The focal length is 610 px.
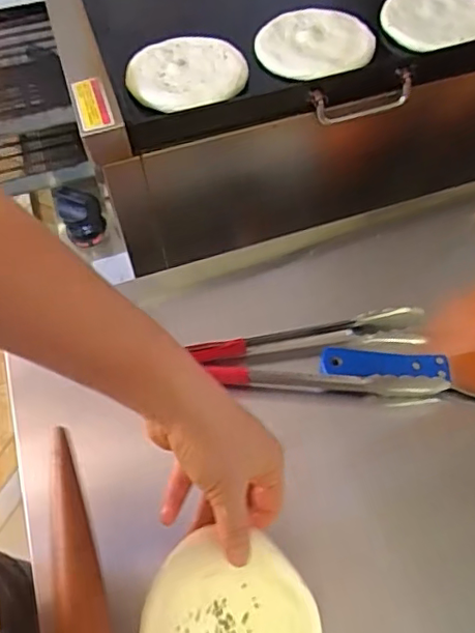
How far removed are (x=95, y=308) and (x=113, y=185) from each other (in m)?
0.321

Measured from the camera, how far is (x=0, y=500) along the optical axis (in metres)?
1.269

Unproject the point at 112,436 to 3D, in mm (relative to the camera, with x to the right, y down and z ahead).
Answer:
(-305, 293, 1497)

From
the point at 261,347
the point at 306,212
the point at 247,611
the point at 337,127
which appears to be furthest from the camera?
the point at 306,212

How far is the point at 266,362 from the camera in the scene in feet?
1.979

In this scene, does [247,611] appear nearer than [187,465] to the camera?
No

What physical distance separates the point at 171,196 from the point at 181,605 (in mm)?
416

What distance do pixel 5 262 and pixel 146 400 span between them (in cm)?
10.7

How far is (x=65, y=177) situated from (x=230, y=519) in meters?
0.592

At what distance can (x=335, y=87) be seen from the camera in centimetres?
63.1

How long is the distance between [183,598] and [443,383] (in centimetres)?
29.3

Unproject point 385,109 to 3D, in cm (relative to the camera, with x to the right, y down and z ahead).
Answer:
(15.9, -22.3, 65.2)

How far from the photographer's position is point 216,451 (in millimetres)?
361

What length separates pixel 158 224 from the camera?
0.684m

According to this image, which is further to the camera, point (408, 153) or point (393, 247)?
point (393, 247)

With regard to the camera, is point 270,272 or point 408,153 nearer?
point 408,153

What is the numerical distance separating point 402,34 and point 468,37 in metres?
0.079

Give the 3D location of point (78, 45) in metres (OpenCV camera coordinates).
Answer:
(-0.250, -0.425, 0.952)

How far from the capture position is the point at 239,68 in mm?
656

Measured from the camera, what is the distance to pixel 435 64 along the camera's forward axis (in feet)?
2.113

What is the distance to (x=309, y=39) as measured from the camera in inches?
26.93

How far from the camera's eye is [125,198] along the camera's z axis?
0.647m

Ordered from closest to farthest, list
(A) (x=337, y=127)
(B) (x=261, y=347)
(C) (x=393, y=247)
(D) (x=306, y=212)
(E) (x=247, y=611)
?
(E) (x=247, y=611) → (B) (x=261, y=347) → (A) (x=337, y=127) → (D) (x=306, y=212) → (C) (x=393, y=247)
